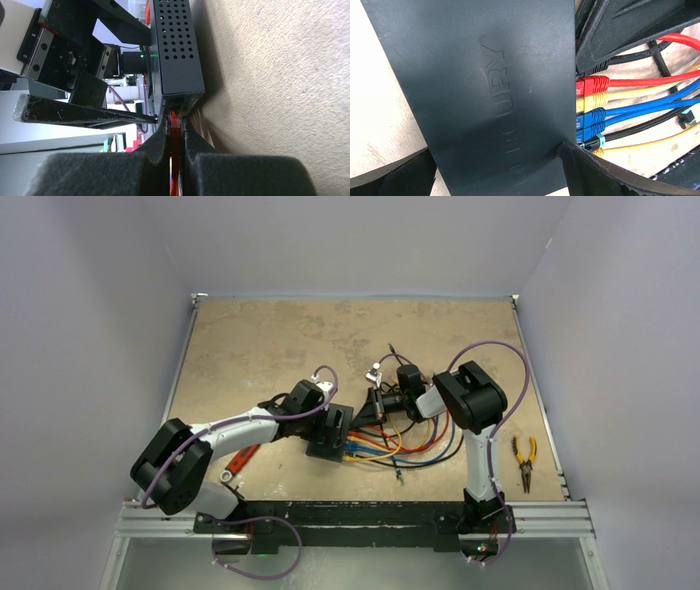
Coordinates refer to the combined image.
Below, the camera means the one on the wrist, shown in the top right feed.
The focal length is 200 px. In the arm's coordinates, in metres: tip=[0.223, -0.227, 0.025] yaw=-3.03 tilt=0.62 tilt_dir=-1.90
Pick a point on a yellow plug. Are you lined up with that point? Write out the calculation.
Yellow plug: pixel (592, 100)
Where the gripper would land if lowered vertically: (503, 145)
Error right in the picture ≈ 0.065 m
Error up in the picture ≈ 0.033 m
Picture right, in the arm's axes = (cos(yaw), sin(yaw)) = (cos(-3.03), sin(-3.03)) = (-0.994, -0.111)
Picture up, in the arm's axes = (-sin(yaw), cos(yaw)) = (0.111, -0.994)
Move = error right × picture right + error up × picture up = 0.065 × (-0.994, -0.111) + 0.033 × (0.111, -0.994) = (-0.061, -0.040) m
Target = tip + move = (0.223, -0.227) + (-0.061, -0.040) = (0.162, -0.267) m
Distance to move = √((-0.061)² + (-0.040)²) = 0.073 m
Lined up (within 0.02 m)? 0.073 ≥ 0.02, so no
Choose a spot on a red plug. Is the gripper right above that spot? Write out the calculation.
Red plug: pixel (592, 84)
Where the gripper would land if lowered vertically: (503, 145)
Error right in the picture ≈ 0.061 m
Error up in the picture ≈ 0.045 m
Picture right, in the arm's axes = (cos(yaw), sin(yaw)) = (cos(-3.03), sin(-3.03)) = (-0.994, -0.111)
Picture up, in the arm's axes = (-sin(yaw), cos(yaw)) = (0.111, -0.994)
Move = error right × picture right + error up × picture up = 0.061 × (-0.994, -0.111) + 0.045 × (0.111, -0.994) = (-0.056, -0.052) m
Target = tip + move = (0.223, -0.227) + (-0.056, -0.052) = (0.167, -0.279) m
Distance to move = √((-0.056)² + (-0.052)²) = 0.076 m
Lined up (within 0.02 m)? 0.076 ≥ 0.02, so no
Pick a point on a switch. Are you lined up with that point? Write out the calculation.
Switch: pixel (490, 92)
Where the gripper would land if lowered vertically: (503, 145)
Error right in the picture ≈ -0.013 m
Error up in the picture ≈ 0.045 m
Picture right, in the arm's axes = (cos(yaw), sin(yaw)) = (cos(-3.03), sin(-3.03)) = (-0.994, -0.111)
Picture up, in the arm's axes = (-sin(yaw), cos(yaw)) = (0.111, -0.994)
Move = error right × picture right + error up × picture up = -0.013 × (-0.994, -0.111) + 0.045 × (0.111, -0.994) = (0.018, -0.043) m
Target = tip + move = (0.223, -0.227) + (0.018, -0.043) = (0.241, -0.270) m
Distance to move = √(0.018² + (-0.043)²) = 0.047 m
Lined up (within 0.02 m)? 0.047 ≥ 0.02, so no
